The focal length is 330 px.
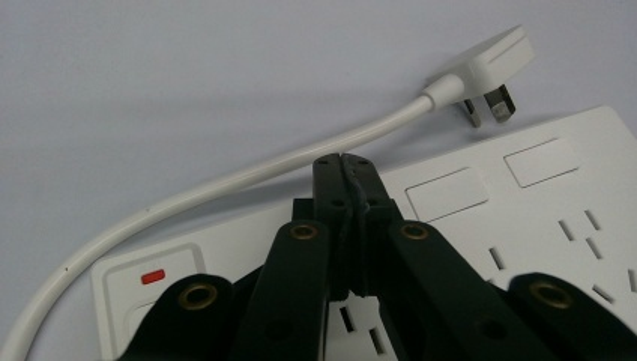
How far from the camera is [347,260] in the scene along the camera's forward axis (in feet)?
0.27

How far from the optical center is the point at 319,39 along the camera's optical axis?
0.17 metres

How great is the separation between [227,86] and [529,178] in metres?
0.14

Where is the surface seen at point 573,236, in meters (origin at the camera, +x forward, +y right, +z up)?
(0.118, 0.093, -0.021)

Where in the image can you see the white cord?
(227, 184)

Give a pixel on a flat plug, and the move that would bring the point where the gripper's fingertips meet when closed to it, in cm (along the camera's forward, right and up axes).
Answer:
(490, 63), offset (2.0, 6.0, 4.9)

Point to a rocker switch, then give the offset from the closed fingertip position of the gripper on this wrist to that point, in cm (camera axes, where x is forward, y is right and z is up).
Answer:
[153,280], offset (-1.4, -5.9, -2.8)

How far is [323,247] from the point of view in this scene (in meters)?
0.07

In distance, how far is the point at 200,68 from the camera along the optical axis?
0.16 metres

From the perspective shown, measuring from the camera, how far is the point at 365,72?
16.7 centimetres

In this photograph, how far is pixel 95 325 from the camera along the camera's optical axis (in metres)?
0.12

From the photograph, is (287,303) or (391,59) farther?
(391,59)

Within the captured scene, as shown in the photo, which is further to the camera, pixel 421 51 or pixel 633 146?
pixel 421 51

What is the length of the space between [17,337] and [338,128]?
0.461 feet

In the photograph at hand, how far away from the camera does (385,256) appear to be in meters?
0.07

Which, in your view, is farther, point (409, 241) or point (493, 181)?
point (493, 181)

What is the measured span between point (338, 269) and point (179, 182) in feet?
0.29

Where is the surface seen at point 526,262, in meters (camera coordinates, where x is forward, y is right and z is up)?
(0.113, 0.073, -0.029)

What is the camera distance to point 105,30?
16.0 centimetres

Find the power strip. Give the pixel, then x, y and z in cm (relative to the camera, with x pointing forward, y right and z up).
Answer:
(528, 218), at (11.9, 7.7, -1.4)
